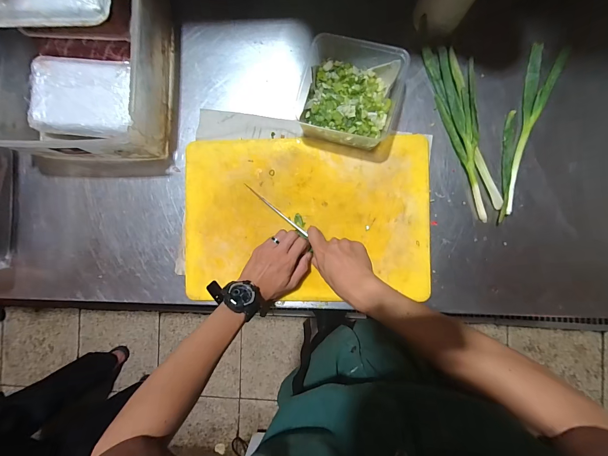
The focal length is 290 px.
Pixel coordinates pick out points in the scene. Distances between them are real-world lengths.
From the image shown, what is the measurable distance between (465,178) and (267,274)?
388mm

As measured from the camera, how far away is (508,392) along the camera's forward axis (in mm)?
285

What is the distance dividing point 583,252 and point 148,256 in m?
0.785

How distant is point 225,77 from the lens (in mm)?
563

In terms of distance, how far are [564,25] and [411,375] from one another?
0.651m

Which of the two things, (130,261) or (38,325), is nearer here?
(130,261)

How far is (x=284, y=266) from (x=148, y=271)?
0.281 meters

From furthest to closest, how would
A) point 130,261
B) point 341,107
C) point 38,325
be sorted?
point 38,325
point 130,261
point 341,107

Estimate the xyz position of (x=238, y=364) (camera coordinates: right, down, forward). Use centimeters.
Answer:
(-29.8, 62.1, 133.7)

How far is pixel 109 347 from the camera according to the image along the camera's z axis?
4.420 ft

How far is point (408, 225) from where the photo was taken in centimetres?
52.3

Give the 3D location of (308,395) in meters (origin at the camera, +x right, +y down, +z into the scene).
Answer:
(0.005, 0.196, 0.343)

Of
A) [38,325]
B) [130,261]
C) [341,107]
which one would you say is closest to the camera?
[341,107]

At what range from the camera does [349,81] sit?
0.514m

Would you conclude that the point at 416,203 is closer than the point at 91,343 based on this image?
Yes

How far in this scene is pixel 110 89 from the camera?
0.528 metres

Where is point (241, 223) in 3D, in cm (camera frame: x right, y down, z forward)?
(-11.5, -0.9, 54.5)

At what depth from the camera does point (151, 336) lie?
1.352m

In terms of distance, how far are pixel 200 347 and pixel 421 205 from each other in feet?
1.362

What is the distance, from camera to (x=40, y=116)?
0.537 metres

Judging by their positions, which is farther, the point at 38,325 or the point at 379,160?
the point at 38,325

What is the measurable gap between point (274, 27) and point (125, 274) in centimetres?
55.6

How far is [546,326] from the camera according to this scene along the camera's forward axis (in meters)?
1.233
